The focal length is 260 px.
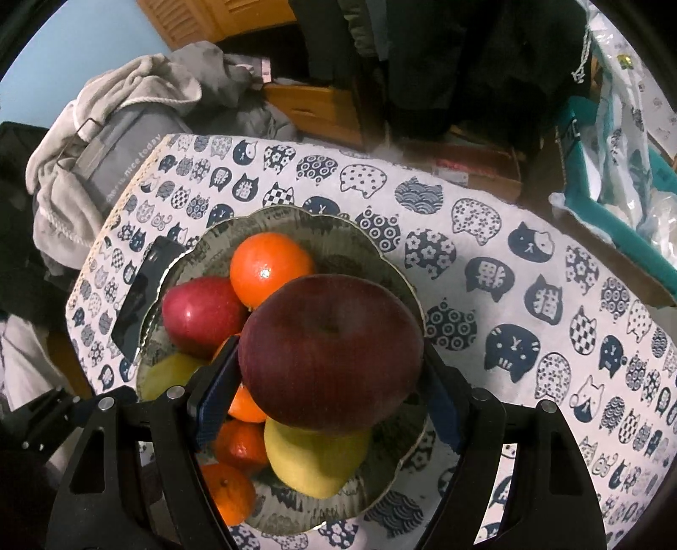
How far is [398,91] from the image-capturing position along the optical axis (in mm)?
308

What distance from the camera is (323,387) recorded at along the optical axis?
0.253 feet

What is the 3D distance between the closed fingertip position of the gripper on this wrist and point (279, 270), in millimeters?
62

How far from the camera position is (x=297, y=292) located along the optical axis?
99mm

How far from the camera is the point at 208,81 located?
46.2 centimetres

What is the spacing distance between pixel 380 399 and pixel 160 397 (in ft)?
0.246

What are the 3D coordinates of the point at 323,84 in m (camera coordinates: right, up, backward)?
(-0.009, 0.497, -0.558)

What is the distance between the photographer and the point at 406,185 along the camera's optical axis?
206mm

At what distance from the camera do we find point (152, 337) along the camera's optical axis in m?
0.215

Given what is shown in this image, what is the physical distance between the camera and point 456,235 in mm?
186

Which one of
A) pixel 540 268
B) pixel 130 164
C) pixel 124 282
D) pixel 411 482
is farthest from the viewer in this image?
pixel 130 164

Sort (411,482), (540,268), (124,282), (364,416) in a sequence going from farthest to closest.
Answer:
(124,282), (540,268), (411,482), (364,416)

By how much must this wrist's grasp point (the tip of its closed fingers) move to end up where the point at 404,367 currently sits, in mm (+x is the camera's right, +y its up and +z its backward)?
(26, 4, 44)

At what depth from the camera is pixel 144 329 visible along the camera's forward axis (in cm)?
20.6

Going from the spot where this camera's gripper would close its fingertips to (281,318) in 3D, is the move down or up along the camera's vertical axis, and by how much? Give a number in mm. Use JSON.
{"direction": "up", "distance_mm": 20}

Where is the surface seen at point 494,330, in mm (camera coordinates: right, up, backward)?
(113, -38, -148)

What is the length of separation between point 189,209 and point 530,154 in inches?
25.05

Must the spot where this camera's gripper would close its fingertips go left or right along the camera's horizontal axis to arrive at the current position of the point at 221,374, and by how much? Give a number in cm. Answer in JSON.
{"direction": "left", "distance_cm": 4.0}

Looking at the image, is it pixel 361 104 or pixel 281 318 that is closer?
pixel 281 318

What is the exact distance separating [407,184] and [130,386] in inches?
14.43

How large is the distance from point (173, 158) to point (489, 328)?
46.9 cm

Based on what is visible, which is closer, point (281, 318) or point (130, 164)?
point (281, 318)

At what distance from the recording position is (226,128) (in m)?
0.607

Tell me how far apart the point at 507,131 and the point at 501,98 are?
141 mm

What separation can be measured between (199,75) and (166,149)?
274 millimetres

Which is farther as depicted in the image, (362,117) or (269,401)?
(362,117)

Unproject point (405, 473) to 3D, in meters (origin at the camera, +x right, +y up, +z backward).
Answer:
(0.051, -0.131, -0.130)
